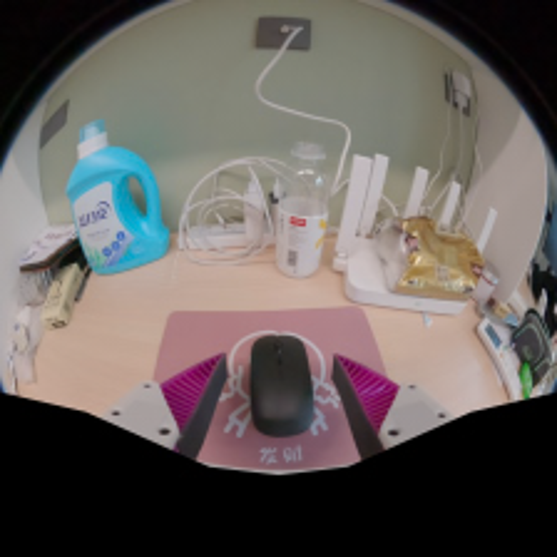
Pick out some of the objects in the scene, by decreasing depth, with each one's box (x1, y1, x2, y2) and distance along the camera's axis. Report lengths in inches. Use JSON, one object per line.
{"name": "white power strip", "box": [186, 224, 274, 249], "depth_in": 14.0}
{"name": "white cable", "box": [184, 236, 266, 264], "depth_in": 13.9}
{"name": "clear plastic bottle", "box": [276, 142, 331, 278], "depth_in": 9.6}
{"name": "pink mouse pad", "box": [154, 308, 385, 472], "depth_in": 9.4}
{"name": "gold foil package", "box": [378, 216, 485, 301], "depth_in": 9.4}
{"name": "black computer mouse", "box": [251, 336, 313, 438], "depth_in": 6.6}

